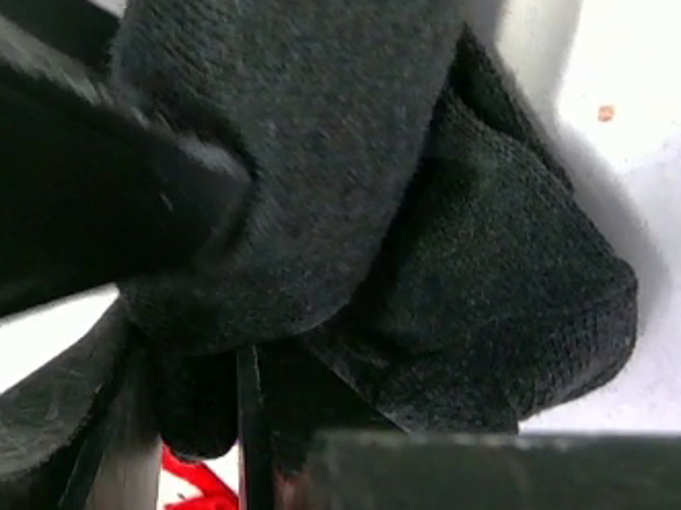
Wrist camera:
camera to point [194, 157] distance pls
8.0 cm

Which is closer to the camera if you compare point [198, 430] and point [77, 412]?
point [77, 412]

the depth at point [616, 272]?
11.0 cm

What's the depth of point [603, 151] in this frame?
10.3 cm

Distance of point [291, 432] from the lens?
7.7 cm

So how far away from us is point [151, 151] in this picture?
7.6 cm

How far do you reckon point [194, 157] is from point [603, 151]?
5.2 cm

